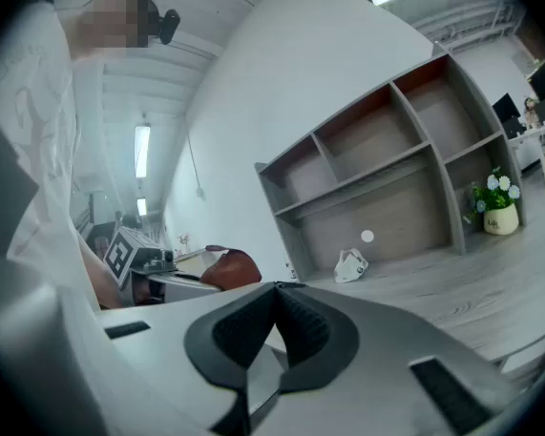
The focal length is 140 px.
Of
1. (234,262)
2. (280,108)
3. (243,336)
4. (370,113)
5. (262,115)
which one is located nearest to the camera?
(243,336)

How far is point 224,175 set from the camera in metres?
1.133

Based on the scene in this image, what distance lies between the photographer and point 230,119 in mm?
965

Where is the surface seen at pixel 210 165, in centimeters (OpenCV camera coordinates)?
(-60.1, -50.2, 127.4)

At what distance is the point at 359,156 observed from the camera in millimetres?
484

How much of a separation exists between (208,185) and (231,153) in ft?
1.651

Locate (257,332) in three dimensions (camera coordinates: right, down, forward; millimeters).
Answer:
(-11, 79, 85)

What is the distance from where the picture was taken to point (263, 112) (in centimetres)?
74.8

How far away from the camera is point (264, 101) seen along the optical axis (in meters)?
0.725

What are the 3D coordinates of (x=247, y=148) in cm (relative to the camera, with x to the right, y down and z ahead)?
(-16.9, -47.0, 90.0)

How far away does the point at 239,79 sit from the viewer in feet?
2.691

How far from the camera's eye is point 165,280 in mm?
153

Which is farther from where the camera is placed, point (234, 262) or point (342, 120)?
point (342, 120)

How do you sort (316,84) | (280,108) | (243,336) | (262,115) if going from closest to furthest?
(243,336)
(316,84)
(280,108)
(262,115)

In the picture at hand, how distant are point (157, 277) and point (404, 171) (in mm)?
697

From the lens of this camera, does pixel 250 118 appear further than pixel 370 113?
Yes

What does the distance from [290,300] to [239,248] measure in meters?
1.167

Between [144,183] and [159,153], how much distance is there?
1082mm

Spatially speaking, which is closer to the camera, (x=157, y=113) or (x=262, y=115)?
(x=262, y=115)

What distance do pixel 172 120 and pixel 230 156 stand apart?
1607 millimetres

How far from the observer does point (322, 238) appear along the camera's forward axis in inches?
26.23

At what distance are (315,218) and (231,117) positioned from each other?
38.67 inches

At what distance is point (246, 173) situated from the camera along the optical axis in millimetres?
952
